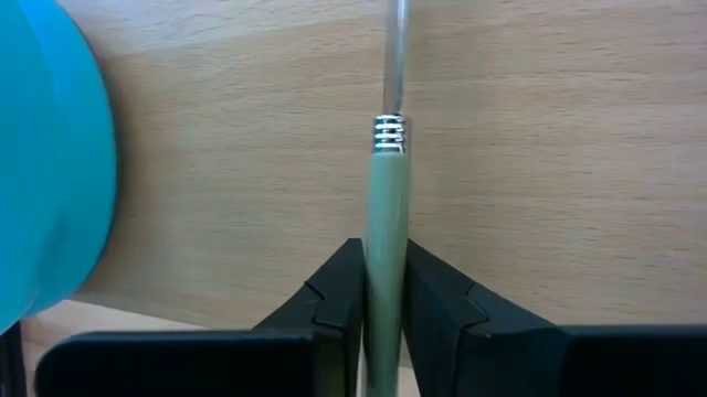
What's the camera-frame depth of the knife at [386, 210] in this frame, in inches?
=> Somewhere near 3.3 in.
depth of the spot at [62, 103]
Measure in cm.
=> It's 11.3 cm away.
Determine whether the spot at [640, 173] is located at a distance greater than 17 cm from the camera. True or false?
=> False.
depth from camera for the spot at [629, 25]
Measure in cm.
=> Depth: 7.8 cm.
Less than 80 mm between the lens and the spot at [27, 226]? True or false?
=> False.
